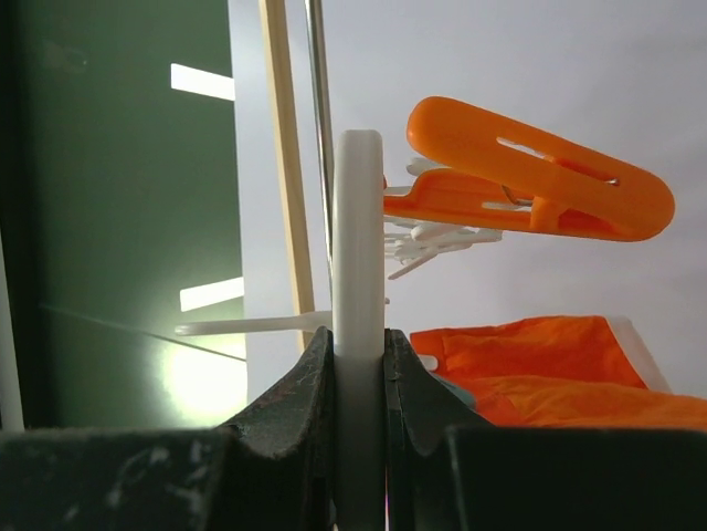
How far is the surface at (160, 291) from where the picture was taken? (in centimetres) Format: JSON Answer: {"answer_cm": 121.6}
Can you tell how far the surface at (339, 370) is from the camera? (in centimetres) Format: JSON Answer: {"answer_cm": 11.4}
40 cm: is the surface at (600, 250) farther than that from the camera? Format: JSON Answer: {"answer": true}
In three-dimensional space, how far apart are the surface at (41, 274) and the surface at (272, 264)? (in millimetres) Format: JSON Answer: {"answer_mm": 1115}
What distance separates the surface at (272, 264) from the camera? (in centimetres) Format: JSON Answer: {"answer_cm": 76.1}
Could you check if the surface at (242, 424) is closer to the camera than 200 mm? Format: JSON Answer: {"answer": true}
